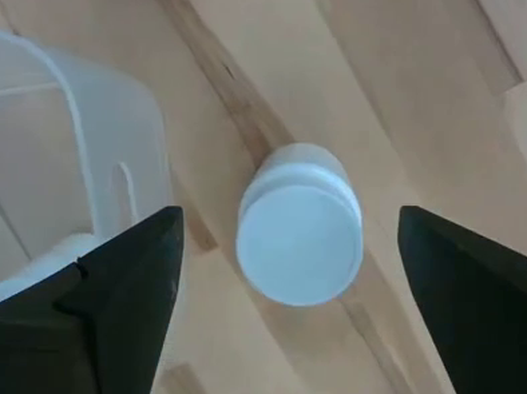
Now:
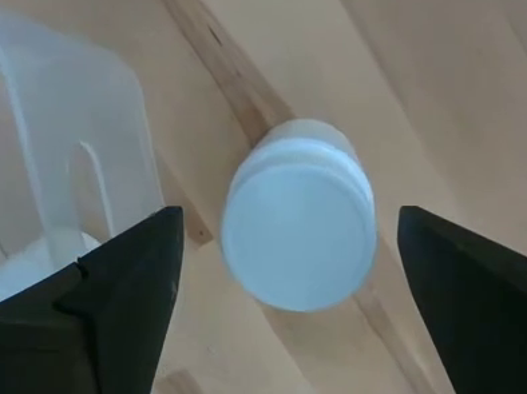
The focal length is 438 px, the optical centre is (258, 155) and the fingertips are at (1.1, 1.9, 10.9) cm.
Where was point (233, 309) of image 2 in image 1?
[232, 308]
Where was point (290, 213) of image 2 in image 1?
[294, 225]
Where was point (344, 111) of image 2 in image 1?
[337, 137]
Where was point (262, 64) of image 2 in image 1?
[269, 97]
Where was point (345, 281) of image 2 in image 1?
[335, 284]
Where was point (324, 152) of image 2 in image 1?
[321, 175]
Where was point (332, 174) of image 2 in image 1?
[327, 193]
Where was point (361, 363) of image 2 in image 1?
[344, 359]
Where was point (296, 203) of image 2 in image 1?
[298, 218]
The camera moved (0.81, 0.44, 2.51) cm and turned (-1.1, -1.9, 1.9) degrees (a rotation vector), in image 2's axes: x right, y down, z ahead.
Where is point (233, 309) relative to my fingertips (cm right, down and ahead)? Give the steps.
Match in image 1: (232, 308)
Lens distortion: small
Corrected for the turn = (232, 308) rotated by (1.1, 1.9, -1.9) degrees = (252, 299)
Shift in x = 252 − 233 = 19 px
Pixels from centre = 252 − 258 = -6 px
Depth = (focal length × move right − pixels from centre × move ahead) / shift = (438 × 0.81 − (-6) × 2.51) / 19 = (354.78 − (-15.06)) / 19 = 369.84 / 19 = 19.5 cm
Right of the camera = (x − centre x) × depth / focal length = (233 − 258) × 19.5 / 438 = -1.1 cm
Down from the camera = (y − centre y) × depth / focal length = (309 − 155) × 19.5 / 438 = 6.9 cm
Offset = (right, down, depth) − fingertips = (-1.1, 6.9, 19.5) − (1.1, 1.9, 10.9) = (-2.2, 5.0, 8.6) cm
Between the fingers? no
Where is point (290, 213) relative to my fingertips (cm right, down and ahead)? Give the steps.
Match in image 1: (294, 225)
Lens distortion: small
Corrected for the turn = (294, 225) rotated by (1.1, 1.9, -1.9) degrees = (311, 215)
Shift in x = 311 − 290 = 21 px
Pixels from centre = 311 − 258 = 53 px
Depth = (focal length × move right − pixels from centre × move ahead) / shift = (438 × 0.81 − 53 × 2.51) / 21 = (354.78 − 133.03) / 21 = 221.75 / 21 = 10.6 cm
Right of the camera = (x − centre x) × depth / focal length = (290 − 258) × 10.6 / 438 = 0.8 cm
Down from the camera = (y − centre y) × depth / focal length = (213 − 155) × 10.6 / 438 = 1.4 cm
Offset = (right, down, depth) − fingertips = (0.8, 1.4, 10.6) − (1.1, 1.9, 10.9) = (-0.3, -0.5, -0.3) cm
Between the fingers? yes
